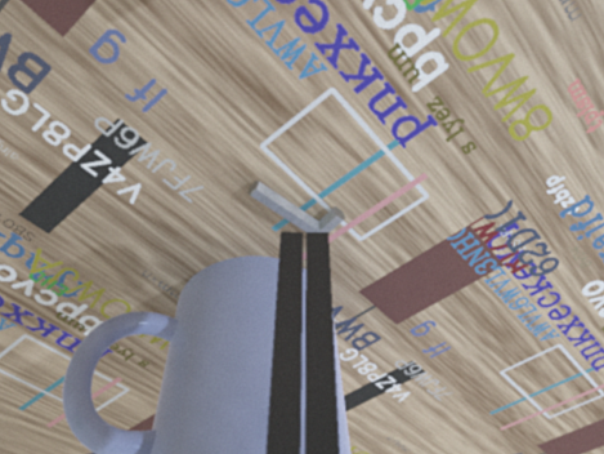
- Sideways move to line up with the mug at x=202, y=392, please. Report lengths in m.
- 0.035 m to the left.
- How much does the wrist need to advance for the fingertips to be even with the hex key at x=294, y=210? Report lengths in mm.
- Around 47 mm.
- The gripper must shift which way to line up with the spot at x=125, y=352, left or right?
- Left.
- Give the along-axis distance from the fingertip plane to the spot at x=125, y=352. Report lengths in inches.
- Around 1.8 in.
